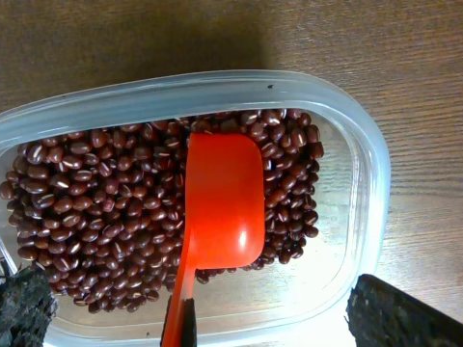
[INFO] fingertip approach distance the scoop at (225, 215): 0.023 m
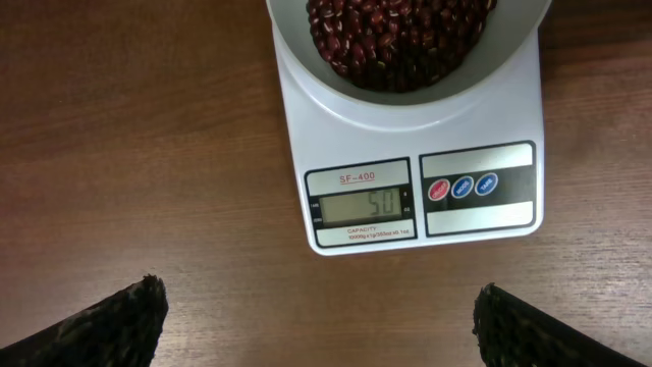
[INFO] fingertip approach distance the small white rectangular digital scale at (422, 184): 0.118 m
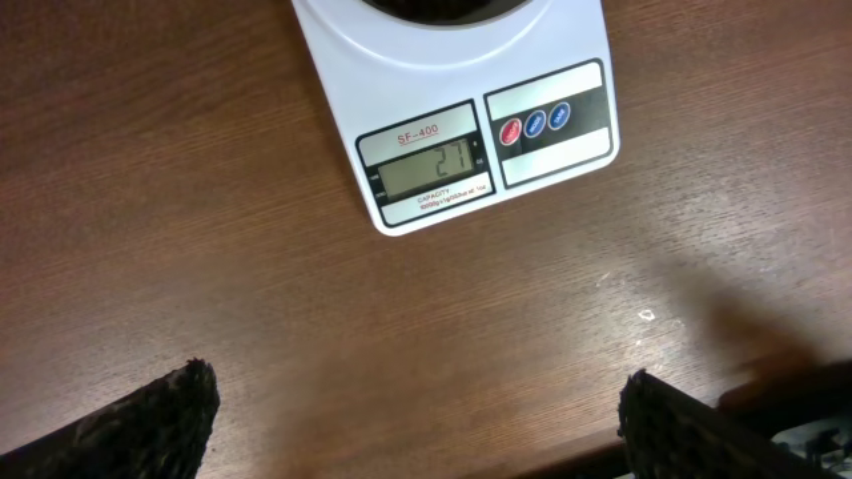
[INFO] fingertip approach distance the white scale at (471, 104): 0.172 m
